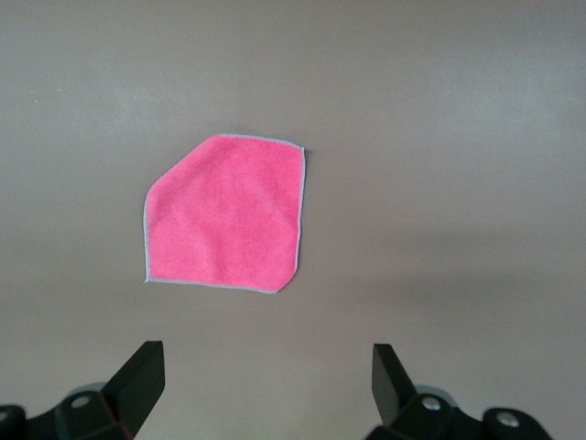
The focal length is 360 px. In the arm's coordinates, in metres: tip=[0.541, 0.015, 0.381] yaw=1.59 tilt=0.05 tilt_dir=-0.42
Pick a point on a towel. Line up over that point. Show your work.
Towel: at (222, 213)
Going straight down, the gripper lands at: (290, 221)
Error right in the image ≈ -0.103 m
Error up in the image ≈ 0.013 m
Image right, in the arm's axes = (cos(yaw), sin(yaw)) = (cos(1.59), sin(1.59)) = (-0.019, 1.000)
Image up, in the arm's axes = (-sin(yaw), cos(yaw)) = (-1.000, -0.019)
Move = error right × image right + error up × image up = -0.103 × (-0.019, 1.000) + 0.013 × (-1.000, -0.019) = (-0.011, -0.103) m
Goal = tip + move = (0.541, 0.015) + (-0.011, -0.103) = (0.530, -0.088) m
Length of the move = √((-0.011)² + (-0.103)²) = 0.104 m
Lined up before the move (within 0.02 m)? 0.104 ≥ 0.02, so no
